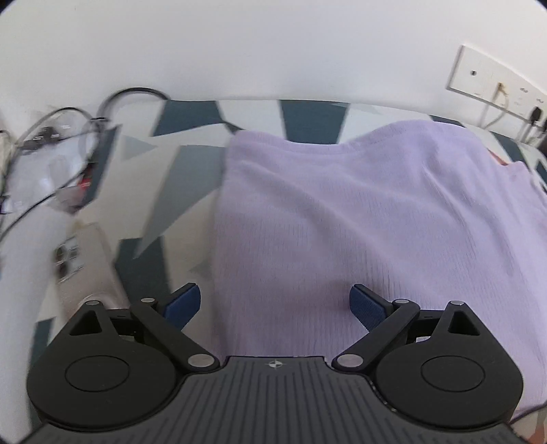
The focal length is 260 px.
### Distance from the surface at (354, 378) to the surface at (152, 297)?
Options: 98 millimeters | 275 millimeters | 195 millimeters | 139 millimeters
195 millimeters

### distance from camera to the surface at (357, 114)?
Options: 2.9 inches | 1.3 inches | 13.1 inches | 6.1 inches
13.1 inches

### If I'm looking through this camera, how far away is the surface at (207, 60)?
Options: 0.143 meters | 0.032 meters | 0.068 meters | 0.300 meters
0.300 meters

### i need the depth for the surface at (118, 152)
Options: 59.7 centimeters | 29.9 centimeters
29.9 centimeters

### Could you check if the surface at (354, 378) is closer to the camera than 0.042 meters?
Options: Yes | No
No

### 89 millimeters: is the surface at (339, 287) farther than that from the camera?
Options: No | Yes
Yes

